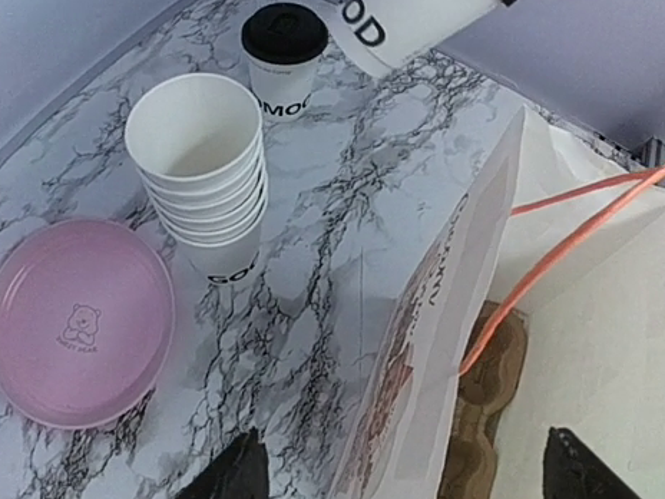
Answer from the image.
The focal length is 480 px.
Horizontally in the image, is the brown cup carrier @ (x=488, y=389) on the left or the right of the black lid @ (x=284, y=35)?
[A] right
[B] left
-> [A]
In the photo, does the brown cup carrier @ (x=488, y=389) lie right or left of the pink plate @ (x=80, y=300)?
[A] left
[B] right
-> [B]
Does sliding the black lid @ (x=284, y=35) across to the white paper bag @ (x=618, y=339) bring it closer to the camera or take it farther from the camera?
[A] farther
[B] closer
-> [B]
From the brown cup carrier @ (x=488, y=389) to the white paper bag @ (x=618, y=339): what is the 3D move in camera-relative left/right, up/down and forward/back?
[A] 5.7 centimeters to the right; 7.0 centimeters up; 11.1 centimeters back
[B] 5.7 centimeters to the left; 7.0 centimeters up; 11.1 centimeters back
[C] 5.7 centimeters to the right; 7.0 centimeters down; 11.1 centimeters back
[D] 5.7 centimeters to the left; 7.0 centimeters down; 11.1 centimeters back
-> [A]
